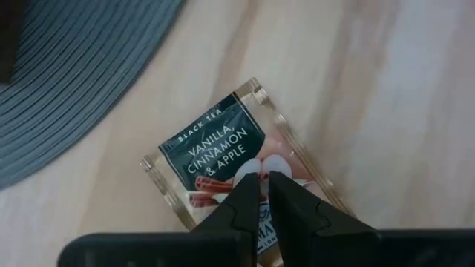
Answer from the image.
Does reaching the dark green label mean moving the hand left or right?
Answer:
I'm going with left.
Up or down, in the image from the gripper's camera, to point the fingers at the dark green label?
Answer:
Go up to aim at the dark green label.
